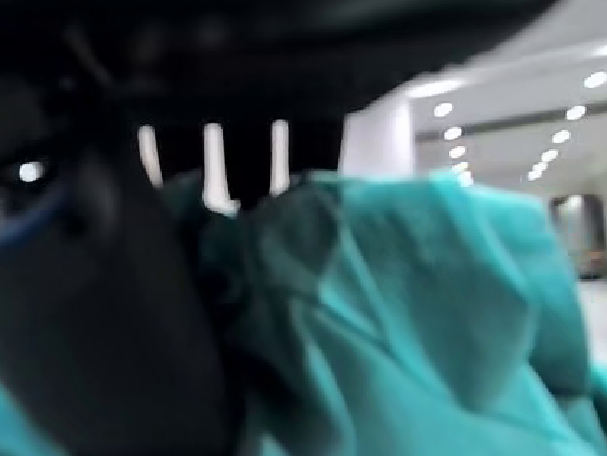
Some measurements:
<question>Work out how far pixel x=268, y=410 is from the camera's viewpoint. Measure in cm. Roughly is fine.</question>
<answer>7 cm</answer>
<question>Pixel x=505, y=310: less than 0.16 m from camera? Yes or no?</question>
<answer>yes</answer>
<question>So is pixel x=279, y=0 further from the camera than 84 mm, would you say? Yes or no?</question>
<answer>no</answer>
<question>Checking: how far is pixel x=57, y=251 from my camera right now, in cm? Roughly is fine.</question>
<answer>4 cm</answer>
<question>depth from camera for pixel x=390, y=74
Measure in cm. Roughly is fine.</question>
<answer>6 cm</answer>
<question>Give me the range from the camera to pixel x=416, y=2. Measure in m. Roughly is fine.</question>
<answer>0.05 m</answer>
